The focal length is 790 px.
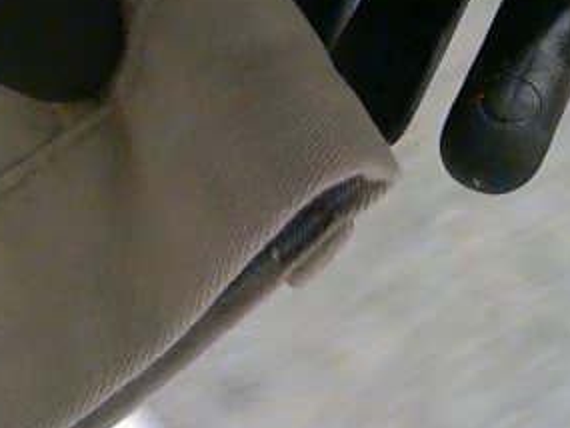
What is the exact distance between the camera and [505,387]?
522 mm

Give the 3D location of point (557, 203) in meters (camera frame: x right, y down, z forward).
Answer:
(0.176, -0.008, 0.519)

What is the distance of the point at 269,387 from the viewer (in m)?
0.562

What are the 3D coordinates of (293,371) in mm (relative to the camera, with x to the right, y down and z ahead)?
(5, 109, 558)

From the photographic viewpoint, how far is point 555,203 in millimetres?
519

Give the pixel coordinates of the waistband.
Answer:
(201, 97)

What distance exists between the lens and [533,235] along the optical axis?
1.711 ft

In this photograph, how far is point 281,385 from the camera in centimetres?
55.9

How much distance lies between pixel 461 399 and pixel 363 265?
10.8 centimetres

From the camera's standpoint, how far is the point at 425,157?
0.542m

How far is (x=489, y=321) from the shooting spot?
526 millimetres

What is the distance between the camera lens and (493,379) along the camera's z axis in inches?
20.61
